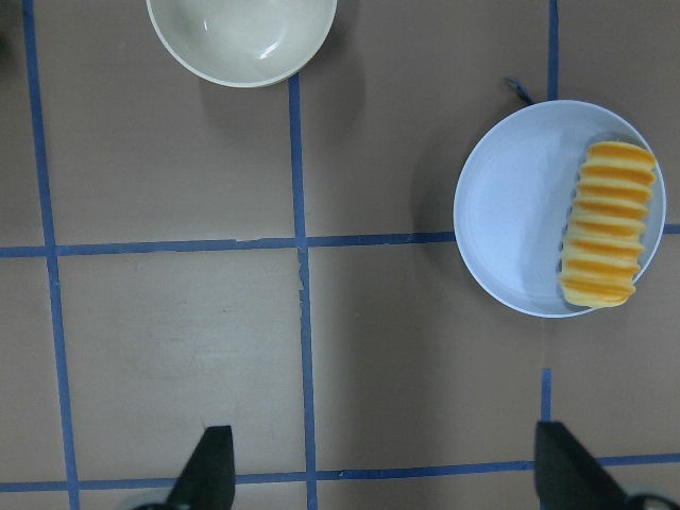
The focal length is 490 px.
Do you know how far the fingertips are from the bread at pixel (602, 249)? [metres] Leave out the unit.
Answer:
0.357
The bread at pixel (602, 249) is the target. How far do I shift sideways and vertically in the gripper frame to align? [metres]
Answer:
right: 0.215, then up: 0.033
